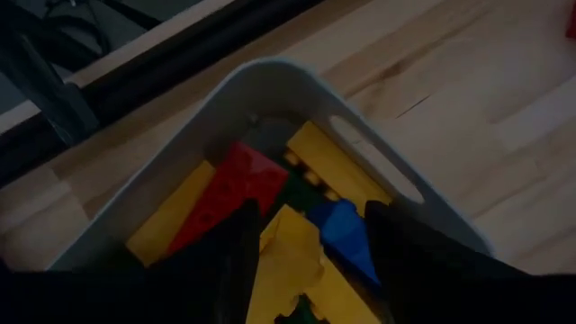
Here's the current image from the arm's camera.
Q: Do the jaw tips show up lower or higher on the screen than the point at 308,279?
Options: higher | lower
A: higher
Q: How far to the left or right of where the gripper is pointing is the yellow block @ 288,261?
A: 0.4 in left
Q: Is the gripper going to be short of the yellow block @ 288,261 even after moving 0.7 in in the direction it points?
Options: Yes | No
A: No
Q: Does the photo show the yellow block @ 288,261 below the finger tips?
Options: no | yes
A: yes
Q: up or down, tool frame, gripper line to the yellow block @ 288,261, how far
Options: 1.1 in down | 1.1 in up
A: 1.1 in down
